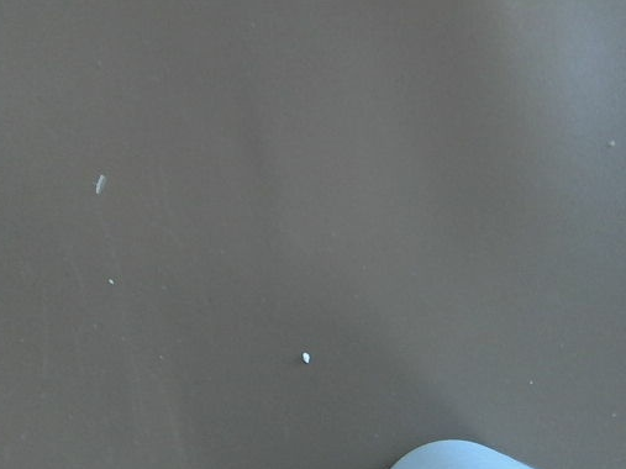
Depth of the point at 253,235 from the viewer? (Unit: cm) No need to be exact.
~21 cm.
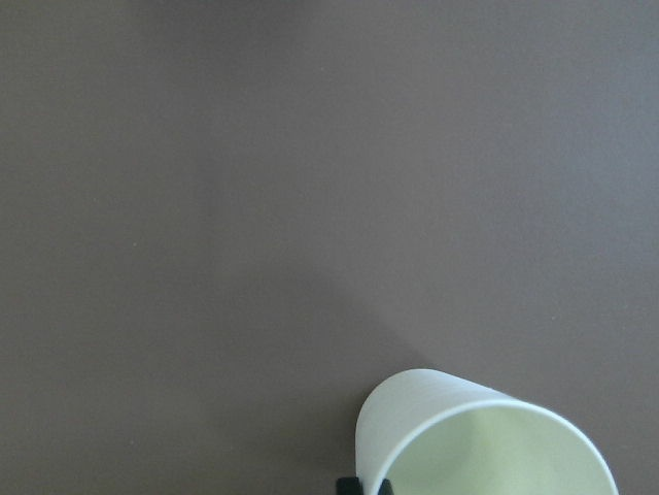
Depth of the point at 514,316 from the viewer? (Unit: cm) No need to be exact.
~23 cm.
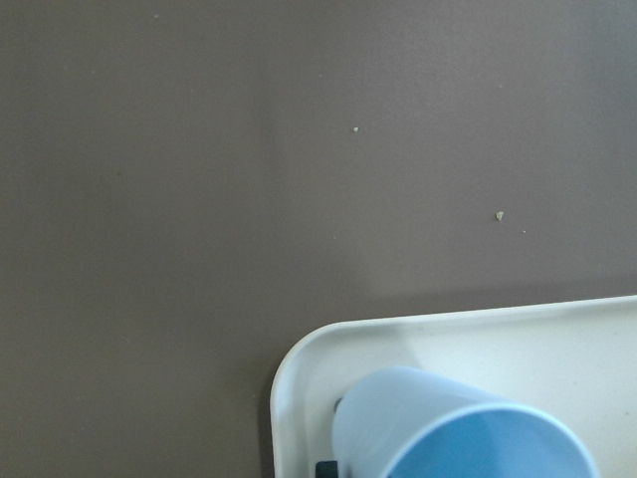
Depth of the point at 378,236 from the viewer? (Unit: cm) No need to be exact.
~22 cm.
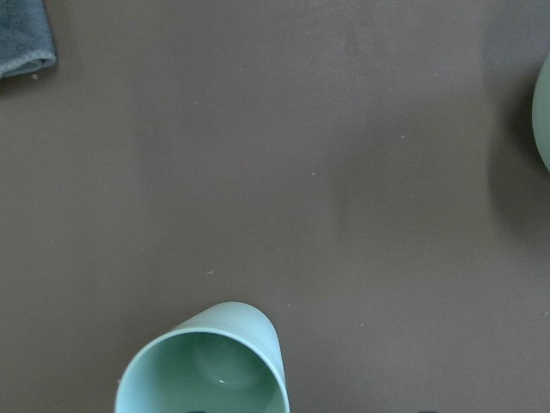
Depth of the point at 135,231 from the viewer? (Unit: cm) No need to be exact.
~26 cm.
